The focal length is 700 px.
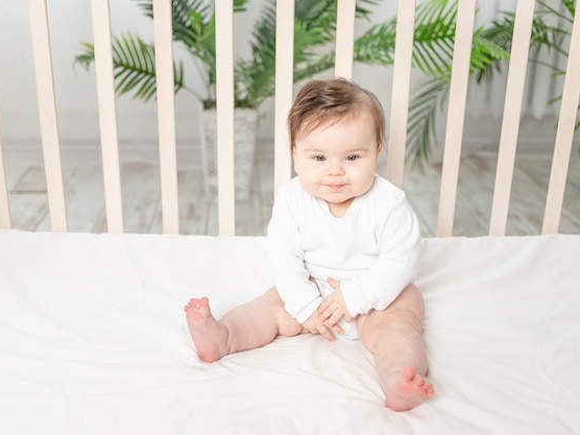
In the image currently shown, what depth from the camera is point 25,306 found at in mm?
1254

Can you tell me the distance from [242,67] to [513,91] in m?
1.21

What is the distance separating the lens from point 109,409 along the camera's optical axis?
97 cm

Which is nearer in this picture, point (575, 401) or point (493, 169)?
point (575, 401)

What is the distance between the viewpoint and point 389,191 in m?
1.22

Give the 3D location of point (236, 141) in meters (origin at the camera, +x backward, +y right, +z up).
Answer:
(-2.60, -0.20, 0.28)

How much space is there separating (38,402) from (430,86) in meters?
2.27

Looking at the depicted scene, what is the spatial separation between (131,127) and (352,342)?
79.2 inches

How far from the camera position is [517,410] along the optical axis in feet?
3.24

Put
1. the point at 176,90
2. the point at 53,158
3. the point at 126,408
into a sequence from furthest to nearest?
the point at 176,90 > the point at 53,158 > the point at 126,408

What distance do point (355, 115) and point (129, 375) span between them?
54 cm

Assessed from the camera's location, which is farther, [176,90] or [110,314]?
[176,90]

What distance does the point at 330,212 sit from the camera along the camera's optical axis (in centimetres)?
125

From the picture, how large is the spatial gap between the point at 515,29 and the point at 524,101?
1714mm

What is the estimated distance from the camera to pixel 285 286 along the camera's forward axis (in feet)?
4.00

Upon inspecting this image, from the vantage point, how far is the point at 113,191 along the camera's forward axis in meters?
1.51

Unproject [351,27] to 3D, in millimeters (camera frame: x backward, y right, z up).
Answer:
(-1404, 122, 380)

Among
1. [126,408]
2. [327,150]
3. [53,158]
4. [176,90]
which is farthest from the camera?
[176,90]

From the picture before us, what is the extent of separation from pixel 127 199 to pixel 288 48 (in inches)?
52.0

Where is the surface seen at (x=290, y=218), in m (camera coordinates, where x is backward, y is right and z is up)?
(-1.25, 0.00, 0.00)

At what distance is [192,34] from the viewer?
7.60ft

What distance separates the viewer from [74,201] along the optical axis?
2.51 metres

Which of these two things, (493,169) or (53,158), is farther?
(493,169)
